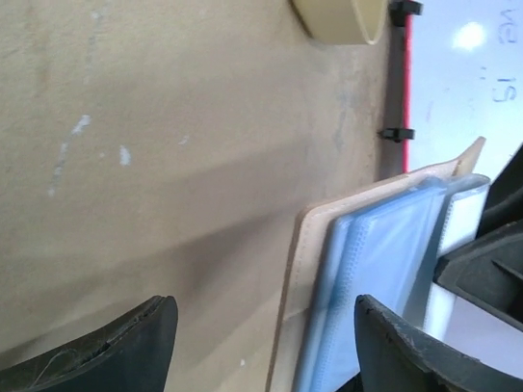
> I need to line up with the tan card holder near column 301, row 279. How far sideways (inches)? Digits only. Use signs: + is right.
0.5
